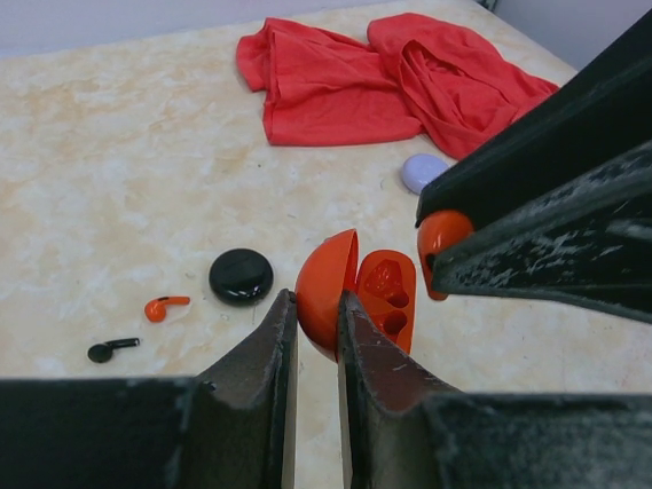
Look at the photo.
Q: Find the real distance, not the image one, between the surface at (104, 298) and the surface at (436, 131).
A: 36.6 centimetres.
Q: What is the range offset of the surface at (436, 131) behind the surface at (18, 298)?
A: 17.2 centimetres.
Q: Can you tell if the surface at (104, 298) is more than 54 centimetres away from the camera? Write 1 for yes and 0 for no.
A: 0
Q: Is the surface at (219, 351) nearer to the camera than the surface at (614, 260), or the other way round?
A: The surface at (614, 260).
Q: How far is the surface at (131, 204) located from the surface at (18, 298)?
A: 11.4 centimetres.
